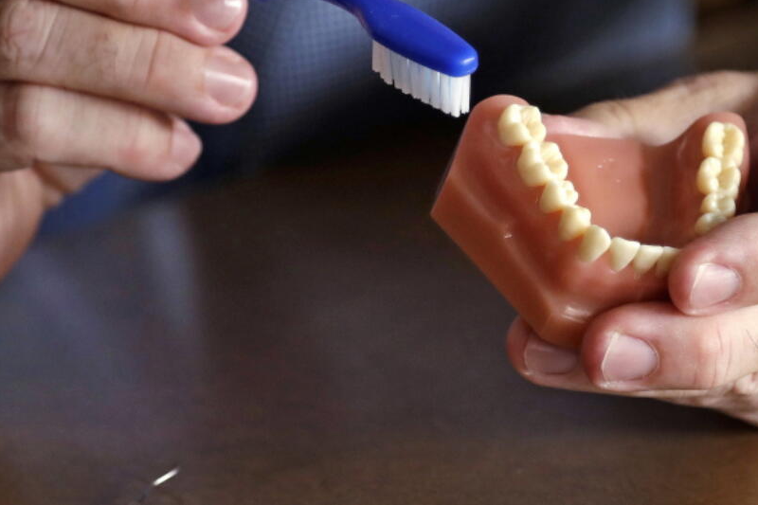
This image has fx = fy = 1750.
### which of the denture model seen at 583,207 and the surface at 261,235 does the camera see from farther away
The surface at 261,235

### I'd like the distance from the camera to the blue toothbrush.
472 mm

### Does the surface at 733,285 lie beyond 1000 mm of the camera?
No

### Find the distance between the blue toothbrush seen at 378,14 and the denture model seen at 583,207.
76 mm

